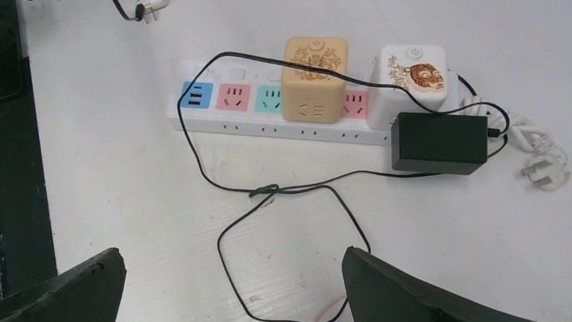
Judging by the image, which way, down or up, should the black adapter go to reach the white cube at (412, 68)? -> up
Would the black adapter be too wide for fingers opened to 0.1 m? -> no
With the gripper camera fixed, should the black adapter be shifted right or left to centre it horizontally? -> left
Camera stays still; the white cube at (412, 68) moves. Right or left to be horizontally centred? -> left
